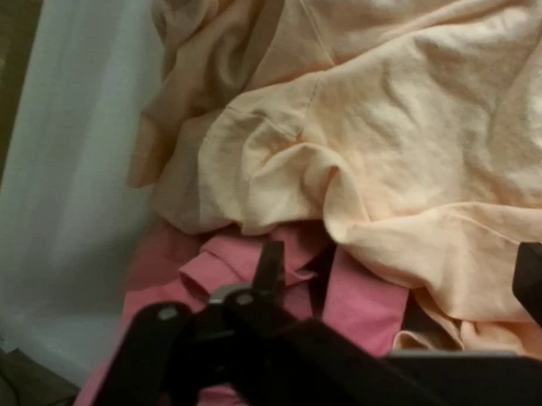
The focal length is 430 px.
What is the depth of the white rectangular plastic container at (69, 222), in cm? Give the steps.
Physical size: about 6.7 cm
Opposite edges: (7, 160), (148, 191)
Apparent size = sqrt((148 - 7)^2 + (191 - 160)^2) = 144 px
Depth = focal length * physical size / apparent size = 430 * 6.7 / 144 = 20.0 cm
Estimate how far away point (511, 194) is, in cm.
19.1
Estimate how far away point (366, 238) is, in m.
0.17
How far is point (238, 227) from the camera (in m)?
0.20
